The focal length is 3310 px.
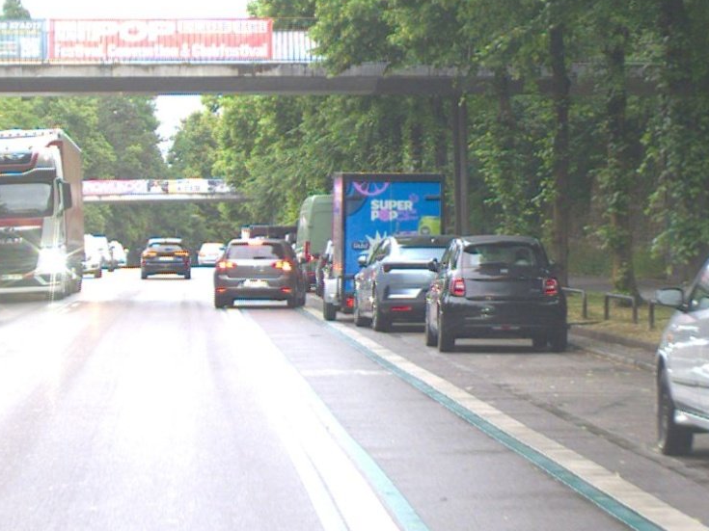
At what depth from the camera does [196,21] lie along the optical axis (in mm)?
74061

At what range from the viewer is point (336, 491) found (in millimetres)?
19550

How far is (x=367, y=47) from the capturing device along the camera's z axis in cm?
6894

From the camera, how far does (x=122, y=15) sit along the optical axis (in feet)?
243

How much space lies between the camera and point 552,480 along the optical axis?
20517mm

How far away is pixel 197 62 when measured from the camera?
7402 cm

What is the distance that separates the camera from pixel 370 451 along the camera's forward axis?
76.3 ft

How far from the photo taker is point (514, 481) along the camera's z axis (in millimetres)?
21053
